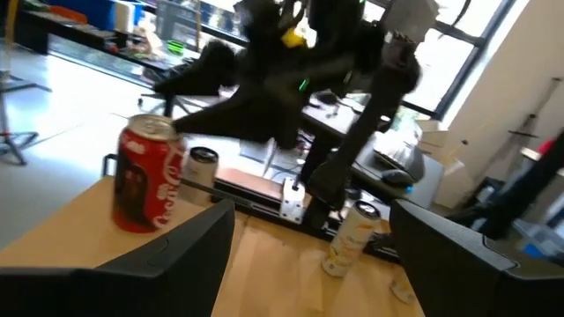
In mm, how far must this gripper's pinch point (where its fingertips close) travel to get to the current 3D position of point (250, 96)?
154

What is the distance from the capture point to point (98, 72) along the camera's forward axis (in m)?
3.14

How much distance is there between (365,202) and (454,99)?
3359 millimetres

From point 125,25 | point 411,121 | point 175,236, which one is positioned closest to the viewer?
point 175,236

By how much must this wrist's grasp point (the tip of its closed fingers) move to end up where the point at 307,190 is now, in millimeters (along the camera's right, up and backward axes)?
(41, -45, -516)

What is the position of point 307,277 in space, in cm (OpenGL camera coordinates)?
(4.3, -22.2, -54.0)

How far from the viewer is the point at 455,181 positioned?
122.32 inches

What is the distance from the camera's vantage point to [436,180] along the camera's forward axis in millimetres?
1104

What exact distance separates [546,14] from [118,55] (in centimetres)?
371.6

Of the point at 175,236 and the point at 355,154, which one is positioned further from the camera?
the point at 355,154

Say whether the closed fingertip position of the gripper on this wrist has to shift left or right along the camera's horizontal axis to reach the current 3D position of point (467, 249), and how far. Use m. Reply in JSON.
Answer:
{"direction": "right", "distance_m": 0.033}

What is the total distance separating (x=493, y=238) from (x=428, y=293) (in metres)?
0.69

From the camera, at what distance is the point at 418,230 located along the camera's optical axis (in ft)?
0.28

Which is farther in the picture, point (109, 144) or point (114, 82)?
point (114, 82)

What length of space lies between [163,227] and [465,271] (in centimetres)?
32.9

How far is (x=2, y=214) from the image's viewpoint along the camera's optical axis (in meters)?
1.35

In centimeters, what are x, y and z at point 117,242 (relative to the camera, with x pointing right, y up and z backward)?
(-17.6, -8.6, -29.8)

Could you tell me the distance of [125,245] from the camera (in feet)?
0.98

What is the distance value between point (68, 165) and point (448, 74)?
12.247 feet

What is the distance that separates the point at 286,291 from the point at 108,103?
284.2 cm

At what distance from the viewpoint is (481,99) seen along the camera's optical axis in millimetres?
3081

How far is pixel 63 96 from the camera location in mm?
2471

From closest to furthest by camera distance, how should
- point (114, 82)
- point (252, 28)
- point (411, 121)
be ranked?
point (252, 28) < point (114, 82) < point (411, 121)

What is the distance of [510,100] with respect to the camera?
9.972ft

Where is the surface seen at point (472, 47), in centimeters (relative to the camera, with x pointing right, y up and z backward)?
(208.4, 126.6, -312.6)

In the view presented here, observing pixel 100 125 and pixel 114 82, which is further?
pixel 114 82

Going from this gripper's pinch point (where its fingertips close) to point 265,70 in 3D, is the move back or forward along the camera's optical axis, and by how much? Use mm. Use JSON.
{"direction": "forward", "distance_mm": 170}
